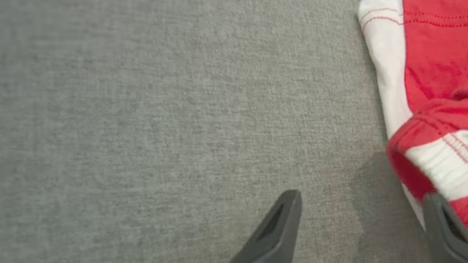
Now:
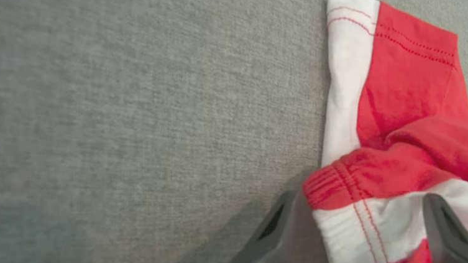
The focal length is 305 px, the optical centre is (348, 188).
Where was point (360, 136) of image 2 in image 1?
[412, 109]
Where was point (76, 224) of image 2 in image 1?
[216, 199]
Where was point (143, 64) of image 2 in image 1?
[239, 85]
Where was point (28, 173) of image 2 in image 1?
[181, 167]
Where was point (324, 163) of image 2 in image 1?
[389, 135]
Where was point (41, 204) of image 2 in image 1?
[192, 187]
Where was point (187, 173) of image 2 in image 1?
[284, 156]
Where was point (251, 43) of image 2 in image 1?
[307, 57]
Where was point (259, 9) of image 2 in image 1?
[307, 32]
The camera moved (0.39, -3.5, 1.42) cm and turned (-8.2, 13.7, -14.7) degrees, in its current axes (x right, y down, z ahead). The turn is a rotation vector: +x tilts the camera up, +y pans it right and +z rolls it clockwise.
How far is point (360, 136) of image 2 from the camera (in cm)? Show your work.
Match in image 1: (412, 109)
Lens distortion: small
Corrected for the turn = (412, 109) rotated by (8.2, -13.7, 14.7) degrees = (364, 74)
Disparity in y = 74 - 136 = -62 px
Pixels from centre = 74 - 188 = -114 px
Depth = (focal length × move down - pixels from centre × move ahead) / disparity = (305 × (-3.5) - (-114) × 1.42) / (-62) = (-1067.5 - (-161.88)) / (-62) = -905.62 / (-62) = 14.6 cm
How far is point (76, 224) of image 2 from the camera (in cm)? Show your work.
Match in image 1: (216, 199)
Lens distortion: too large to triangulate
Depth ≈ 7.9 cm
